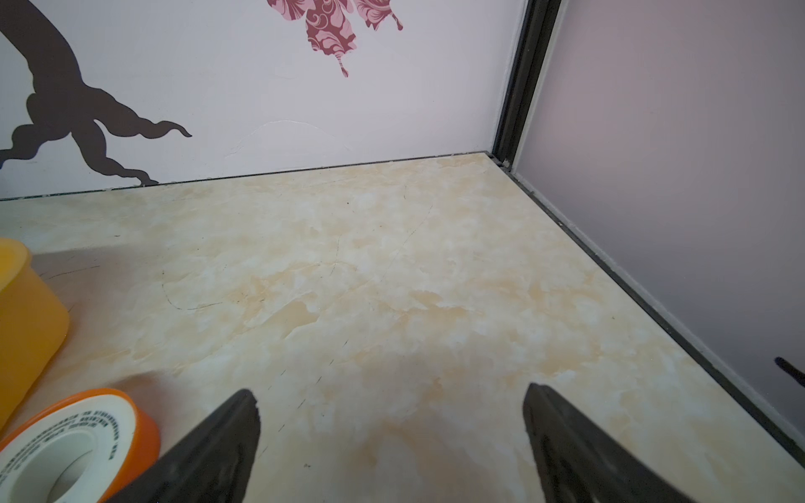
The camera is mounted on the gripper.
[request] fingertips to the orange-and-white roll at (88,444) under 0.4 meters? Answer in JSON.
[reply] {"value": true}
